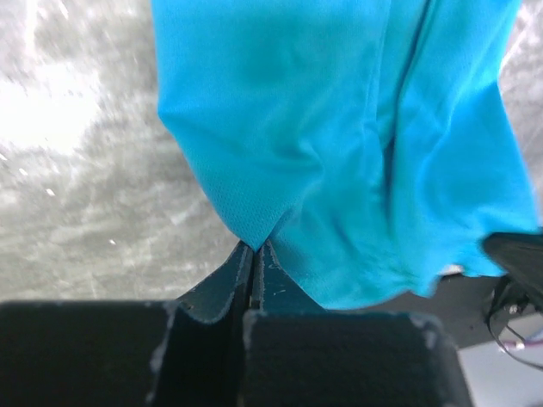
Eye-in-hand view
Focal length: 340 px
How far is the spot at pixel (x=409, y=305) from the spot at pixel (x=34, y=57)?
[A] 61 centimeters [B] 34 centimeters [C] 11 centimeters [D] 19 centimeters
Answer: [B]
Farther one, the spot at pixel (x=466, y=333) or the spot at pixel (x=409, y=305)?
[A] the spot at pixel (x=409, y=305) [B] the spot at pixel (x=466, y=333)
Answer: [B]
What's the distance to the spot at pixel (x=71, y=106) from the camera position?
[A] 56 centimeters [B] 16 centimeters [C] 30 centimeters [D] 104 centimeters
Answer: [B]
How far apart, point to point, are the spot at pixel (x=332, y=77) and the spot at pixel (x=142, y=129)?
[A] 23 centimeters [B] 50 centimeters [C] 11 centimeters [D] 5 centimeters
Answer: [C]
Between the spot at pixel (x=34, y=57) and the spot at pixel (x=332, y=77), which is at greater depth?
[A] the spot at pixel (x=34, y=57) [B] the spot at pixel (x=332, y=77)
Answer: [B]
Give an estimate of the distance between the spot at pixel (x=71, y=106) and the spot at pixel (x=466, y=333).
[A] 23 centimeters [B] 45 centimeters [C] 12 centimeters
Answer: [B]
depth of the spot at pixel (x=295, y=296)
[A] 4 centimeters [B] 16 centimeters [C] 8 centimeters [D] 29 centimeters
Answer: [C]
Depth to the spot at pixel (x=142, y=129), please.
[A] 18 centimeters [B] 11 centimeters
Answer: [A]
